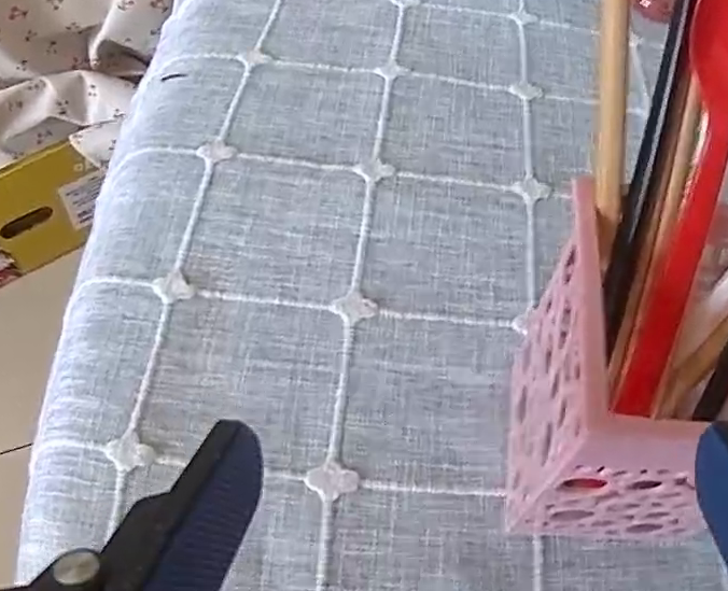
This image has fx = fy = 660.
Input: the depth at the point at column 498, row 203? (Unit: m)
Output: 0.287 m
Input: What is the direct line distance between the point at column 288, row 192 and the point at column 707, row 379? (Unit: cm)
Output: 18.6 cm
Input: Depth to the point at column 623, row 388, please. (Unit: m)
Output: 0.172 m
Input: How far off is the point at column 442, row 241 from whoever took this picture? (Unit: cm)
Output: 27.4 cm
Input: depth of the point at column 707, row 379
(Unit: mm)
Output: 173 mm
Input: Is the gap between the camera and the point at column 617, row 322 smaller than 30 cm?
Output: yes
